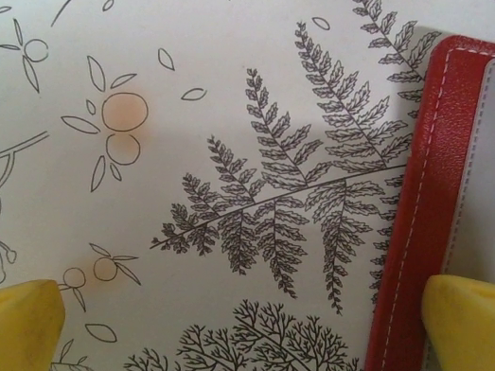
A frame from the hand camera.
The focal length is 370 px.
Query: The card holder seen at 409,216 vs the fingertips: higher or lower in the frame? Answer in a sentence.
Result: In the frame, the card holder seen at 409,216 appears higher than the fingertips.
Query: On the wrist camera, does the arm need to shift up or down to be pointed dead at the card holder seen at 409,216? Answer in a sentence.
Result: Pointing the TCP at the card holder seen at 409,216 means moving it in the image up.
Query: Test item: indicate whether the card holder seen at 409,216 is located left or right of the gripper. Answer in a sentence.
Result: With the gripper as reference, the card holder seen at 409,216 sits to the right.
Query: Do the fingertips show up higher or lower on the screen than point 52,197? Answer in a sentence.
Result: In the shot, the fingertips appear lower than point 52,197.
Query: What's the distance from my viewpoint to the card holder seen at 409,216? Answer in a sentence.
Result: The card holder seen at 409,216 sits 0.095 m from the camera.
